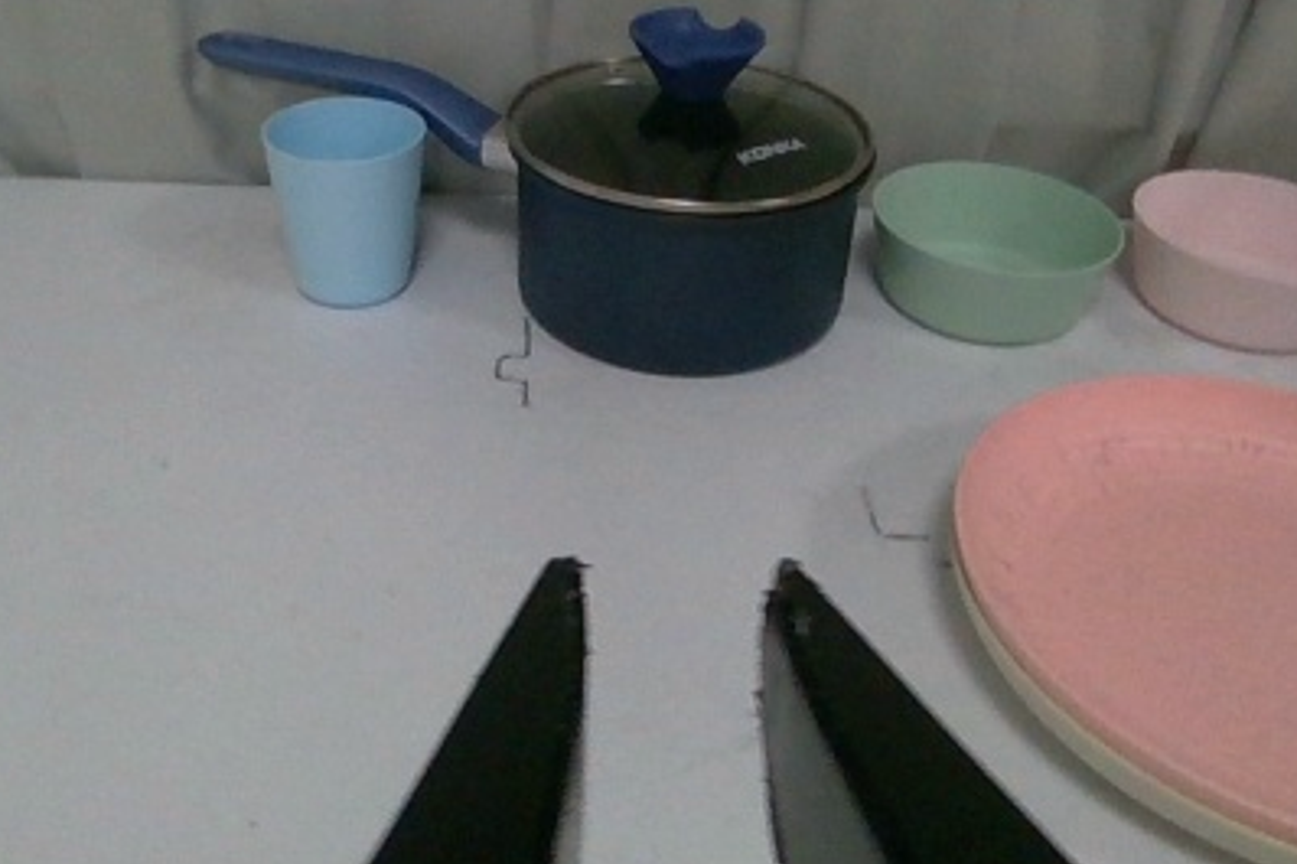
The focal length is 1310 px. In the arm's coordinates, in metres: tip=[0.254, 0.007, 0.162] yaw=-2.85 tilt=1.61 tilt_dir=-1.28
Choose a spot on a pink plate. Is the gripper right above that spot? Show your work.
Pink plate: pixel (1288, 617)
Going straight down, the gripper lands: below the image
Gap right in the image: about 0.267 m
Gap up in the image: about 0.266 m
Image right, in the arm's axes = (cos(yaw), sin(yaw)) = (cos(-2.85), sin(-2.85)) = (-0.958, -0.287)
Image up, in the arm's axes = (-sin(yaw), cos(yaw)) = (0.287, -0.958)
Move = gap right * image right + gap up * image up = 0.267 * (-0.958, -0.287) + 0.266 * (0.287, -0.958) = (-0.179, -0.331) m
New position = tip + move = (0.254, 0.007) + (-0.179, -0.331) = (0.075, -0.324) m
Length of the move = sqrt((-0.179)^2 + (-0.331)^2) = 0.376 m
Lined up (within 0.02 m)? 0.376 >= 0.02, so no
